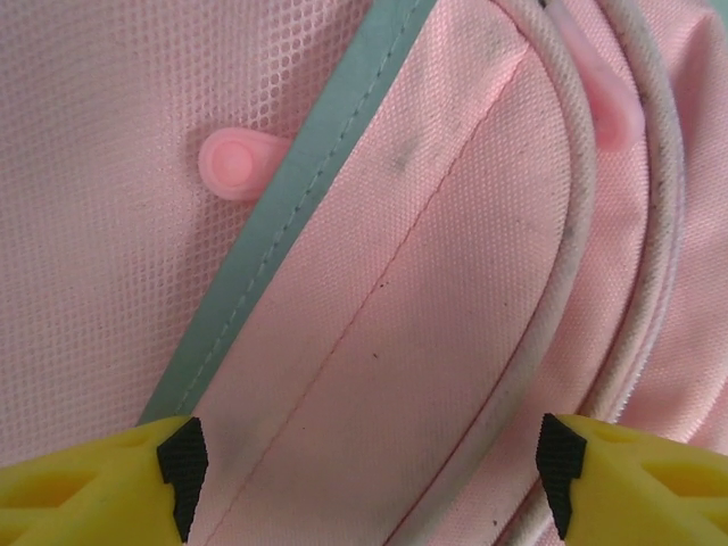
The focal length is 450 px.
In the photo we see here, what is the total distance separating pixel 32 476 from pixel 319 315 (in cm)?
5.4

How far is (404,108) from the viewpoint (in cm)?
8.6

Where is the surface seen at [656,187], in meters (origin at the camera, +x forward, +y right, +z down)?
(0.093, 0.061, -0.018)

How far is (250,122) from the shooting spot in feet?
0.295

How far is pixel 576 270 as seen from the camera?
0.091m

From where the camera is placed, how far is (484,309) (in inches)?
3.69

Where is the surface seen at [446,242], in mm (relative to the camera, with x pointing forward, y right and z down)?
(92, 17, -6)

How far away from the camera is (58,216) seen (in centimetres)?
9.3

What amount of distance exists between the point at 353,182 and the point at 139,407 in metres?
0.069

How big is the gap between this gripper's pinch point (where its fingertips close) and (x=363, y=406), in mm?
7

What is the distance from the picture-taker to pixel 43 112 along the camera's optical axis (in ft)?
0.294

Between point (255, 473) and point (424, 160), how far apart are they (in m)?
0.077

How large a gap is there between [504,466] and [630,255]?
54 millimetres

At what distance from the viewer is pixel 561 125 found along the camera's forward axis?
0.088 meters

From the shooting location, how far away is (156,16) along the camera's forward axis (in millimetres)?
86

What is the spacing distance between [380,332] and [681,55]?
8.9cm

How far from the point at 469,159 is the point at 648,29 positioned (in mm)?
46

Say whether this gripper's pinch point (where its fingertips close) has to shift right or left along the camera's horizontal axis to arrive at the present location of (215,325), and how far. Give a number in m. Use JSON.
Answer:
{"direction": "left", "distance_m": 0.033}

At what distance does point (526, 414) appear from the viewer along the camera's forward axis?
0.097m

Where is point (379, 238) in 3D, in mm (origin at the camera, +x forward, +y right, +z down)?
(92, 3, -7)

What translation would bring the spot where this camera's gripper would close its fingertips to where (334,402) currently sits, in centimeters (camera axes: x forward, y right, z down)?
(0.4, -0.8, -0.7)

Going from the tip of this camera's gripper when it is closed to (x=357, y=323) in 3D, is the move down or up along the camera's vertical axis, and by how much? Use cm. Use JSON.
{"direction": "up", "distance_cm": 2.4}
